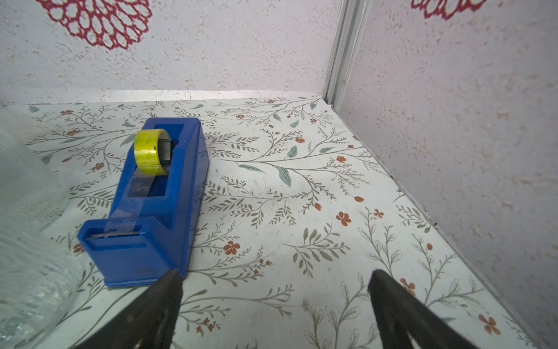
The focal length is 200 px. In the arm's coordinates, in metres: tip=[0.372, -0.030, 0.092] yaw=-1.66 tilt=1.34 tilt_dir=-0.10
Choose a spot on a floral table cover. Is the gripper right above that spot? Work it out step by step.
Floral table cover: pixel (309, 218)
Where the gripper would land: (273, 331)
Gap right in the image ≈ 0.039 m
Gap up in the image ≈ 0.098 m
Image right, in the arm's axes = (cos(yaw), sin(yaw)) = (cos(-1.66), sin(-1.66)) = (-0.089, -0.996)
Image up, in the arm's axes = (-sin(yaw), cos(yaw)) = (0.996, -0.089)
Move = gap right * image right + gap up * image up = 0.039 * (-0.089, -0.996) + 0.098 * (0.996, -0.089) = (0.094, -0.048) m
Target = tip + move = (0.372, -0.030) + (0.094, -0.048) = (0.466, -0.078) m
Distance to move = sqrt(0.094^2 + (-0.048)^2) = 0.106 m
Lined up (within 0.02 m)? 0.106 >= 0.02, so no
